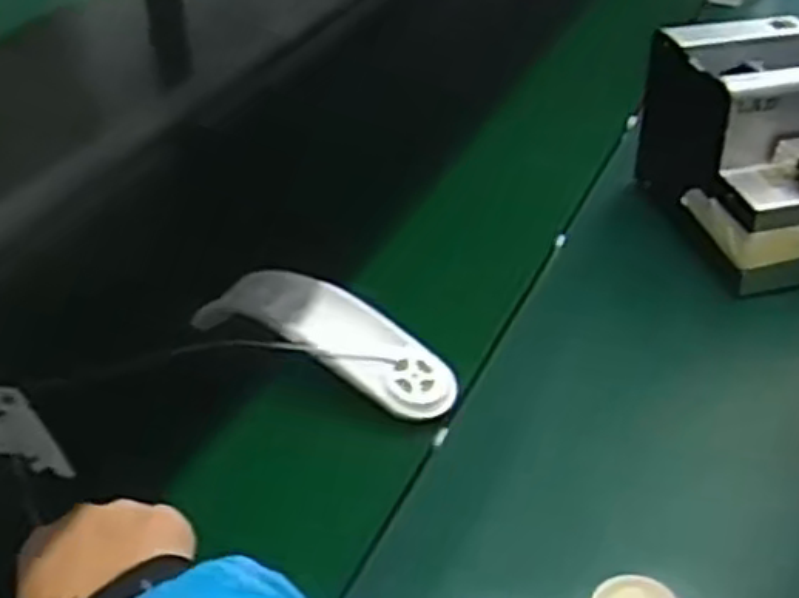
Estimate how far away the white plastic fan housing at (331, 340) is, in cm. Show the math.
Endpoints: (226, 290), (458, 393)
Actual size ≈ 17.2 cm
Size in the image = sqrt((458 - 226)^2 + (393 - 290)^2) = 254 px
Focal length ≈ 1020 px
Depth = focal length * actual size / size in the image = 1020 * 17.2 / 254 = 69.1 cm
